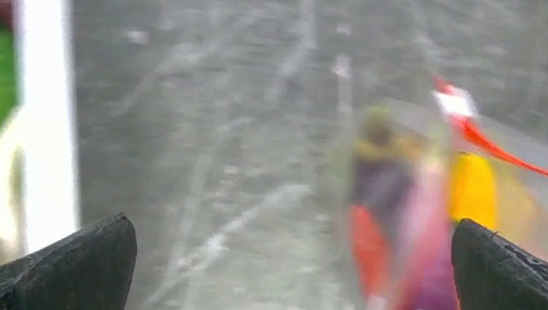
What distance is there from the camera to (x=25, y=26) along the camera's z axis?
0.298m

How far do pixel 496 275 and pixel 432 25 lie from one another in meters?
0.438

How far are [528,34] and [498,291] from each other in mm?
491

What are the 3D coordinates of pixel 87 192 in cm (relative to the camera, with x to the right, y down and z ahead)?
(-14.4, 2.9, 43.0)

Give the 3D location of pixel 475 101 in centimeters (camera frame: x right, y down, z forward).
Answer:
(19.3, -5.1, 50.2)

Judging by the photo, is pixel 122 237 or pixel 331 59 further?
pixel 331 59

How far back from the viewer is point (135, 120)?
446 mm

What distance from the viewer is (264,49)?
475mm

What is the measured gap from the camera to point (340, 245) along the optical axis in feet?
1.495

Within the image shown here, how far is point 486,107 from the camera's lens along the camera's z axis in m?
0.503

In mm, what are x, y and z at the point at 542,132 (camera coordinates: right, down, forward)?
(264, -22, 508)

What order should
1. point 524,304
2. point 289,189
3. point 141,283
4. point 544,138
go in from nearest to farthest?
1. point 524,304
2. point 141,283
3. point 289,189
4. point 544,138

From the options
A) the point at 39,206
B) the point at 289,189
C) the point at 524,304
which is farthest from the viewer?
the point at 289,189

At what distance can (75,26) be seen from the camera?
451 mm

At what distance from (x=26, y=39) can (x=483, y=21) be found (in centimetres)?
41.2

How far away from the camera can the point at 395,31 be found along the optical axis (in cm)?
50.0

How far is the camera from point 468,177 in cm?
35.0

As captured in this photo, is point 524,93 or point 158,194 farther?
point 524,93

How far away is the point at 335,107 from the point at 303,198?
3.41 inches

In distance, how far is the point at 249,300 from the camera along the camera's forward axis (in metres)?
0.436

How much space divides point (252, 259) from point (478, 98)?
263 millimetres

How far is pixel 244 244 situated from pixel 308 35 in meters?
0.193
